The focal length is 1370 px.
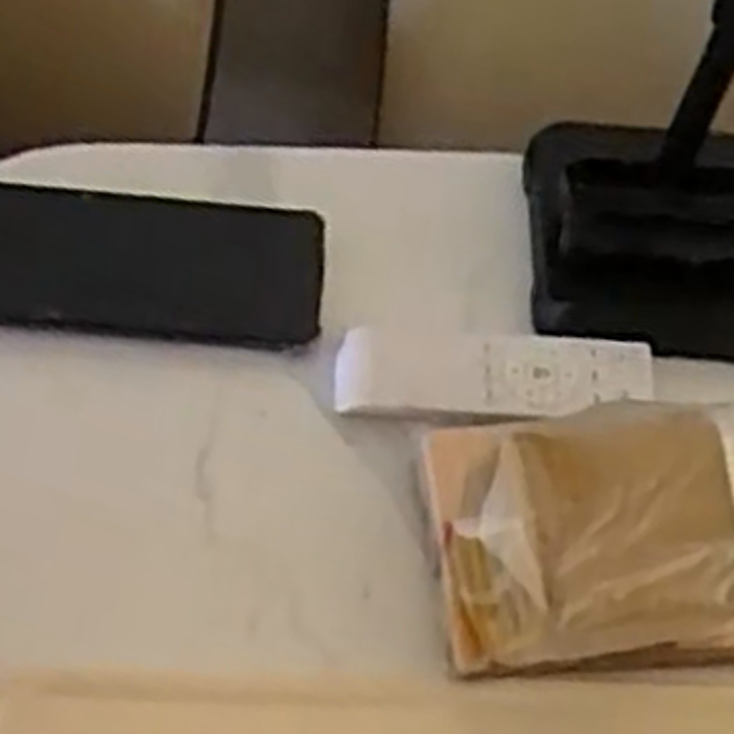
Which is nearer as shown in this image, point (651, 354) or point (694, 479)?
point (694, 479)

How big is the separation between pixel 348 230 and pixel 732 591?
25.3 cm

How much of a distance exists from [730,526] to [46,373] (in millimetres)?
291

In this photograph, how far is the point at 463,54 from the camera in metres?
0.87

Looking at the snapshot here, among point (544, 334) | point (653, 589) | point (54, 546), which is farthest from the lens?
point (544, 334)

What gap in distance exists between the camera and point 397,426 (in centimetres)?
58.7

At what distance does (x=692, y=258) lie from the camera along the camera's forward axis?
2.070 ft

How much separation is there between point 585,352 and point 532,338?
0.02 meters

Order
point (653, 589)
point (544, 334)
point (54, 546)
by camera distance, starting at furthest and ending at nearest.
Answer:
point (544, 334) → point (54, 546) → point (653, 589)

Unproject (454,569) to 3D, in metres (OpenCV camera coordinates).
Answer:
(0.034, 0.079, 0.534)

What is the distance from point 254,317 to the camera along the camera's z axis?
23.91 inches

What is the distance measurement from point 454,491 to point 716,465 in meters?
0.12

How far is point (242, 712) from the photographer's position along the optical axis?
516 mm

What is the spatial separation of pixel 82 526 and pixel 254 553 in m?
0.07

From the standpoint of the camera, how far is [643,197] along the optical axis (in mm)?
653

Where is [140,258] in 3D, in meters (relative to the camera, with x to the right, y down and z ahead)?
(-0.102, -0.048, 0.615)

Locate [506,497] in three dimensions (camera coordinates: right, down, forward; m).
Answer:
(0.047, 0.045, 0.465)

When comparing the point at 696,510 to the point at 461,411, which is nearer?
the point at 696,510

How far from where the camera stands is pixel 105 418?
580mm

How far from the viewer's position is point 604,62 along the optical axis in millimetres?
851

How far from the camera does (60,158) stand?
637 millimetres

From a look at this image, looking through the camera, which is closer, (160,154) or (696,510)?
(696,510)

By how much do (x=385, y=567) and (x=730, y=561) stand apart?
5.66 inches
